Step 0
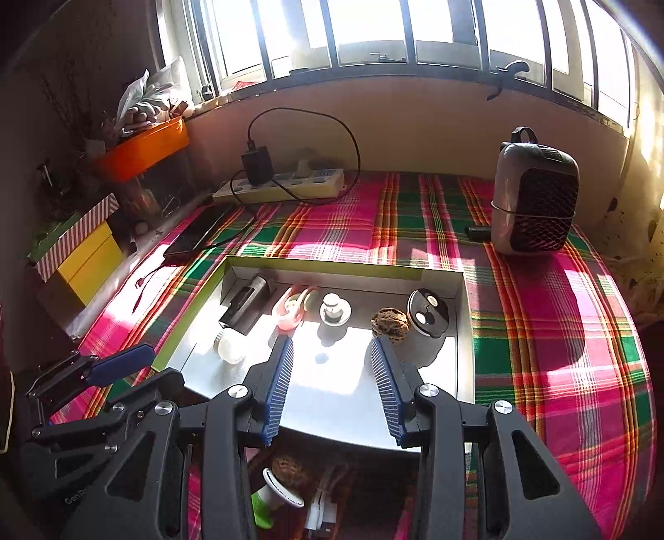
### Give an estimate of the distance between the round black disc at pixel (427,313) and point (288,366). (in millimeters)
131 mm

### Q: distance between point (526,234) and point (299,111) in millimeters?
447 mm

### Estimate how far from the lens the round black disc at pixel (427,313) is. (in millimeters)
193 mm

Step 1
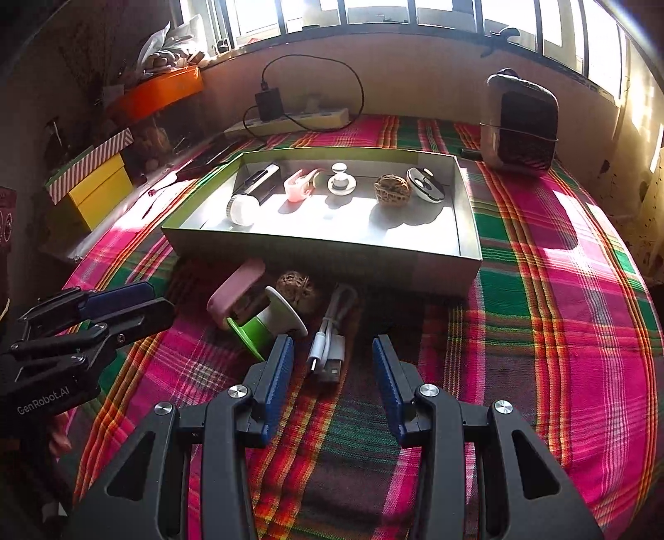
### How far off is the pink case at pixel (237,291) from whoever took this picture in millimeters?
144 mm

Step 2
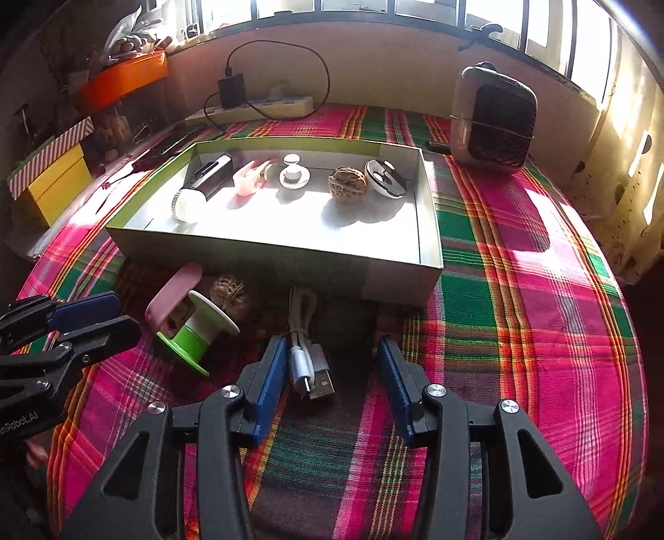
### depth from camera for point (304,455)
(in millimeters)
94 mm

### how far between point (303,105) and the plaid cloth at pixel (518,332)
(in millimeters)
436 mm

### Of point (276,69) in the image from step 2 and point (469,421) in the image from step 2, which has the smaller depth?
point (469,421) in the image from step 2

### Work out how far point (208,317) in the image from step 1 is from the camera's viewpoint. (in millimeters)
163 mm

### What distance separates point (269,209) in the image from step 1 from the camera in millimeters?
236 mm

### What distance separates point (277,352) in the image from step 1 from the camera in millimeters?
104 mm

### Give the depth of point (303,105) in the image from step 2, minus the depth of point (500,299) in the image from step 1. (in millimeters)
218 mm

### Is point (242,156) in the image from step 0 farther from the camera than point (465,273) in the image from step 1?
yes

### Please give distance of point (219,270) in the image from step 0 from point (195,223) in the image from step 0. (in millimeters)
214 mm

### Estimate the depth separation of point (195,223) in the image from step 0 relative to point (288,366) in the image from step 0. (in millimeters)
301 mm

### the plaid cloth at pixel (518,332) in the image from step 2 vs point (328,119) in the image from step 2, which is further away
point (328,119) in the image from step 2

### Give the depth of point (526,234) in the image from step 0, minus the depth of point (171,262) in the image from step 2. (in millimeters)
58 mm

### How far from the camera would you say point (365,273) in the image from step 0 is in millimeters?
227 mm

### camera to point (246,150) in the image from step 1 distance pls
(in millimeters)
390 mm

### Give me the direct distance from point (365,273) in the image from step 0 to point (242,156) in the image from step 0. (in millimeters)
342 mm

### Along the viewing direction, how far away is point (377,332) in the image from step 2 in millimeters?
133 mm

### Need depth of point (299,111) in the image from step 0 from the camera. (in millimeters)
425 mm

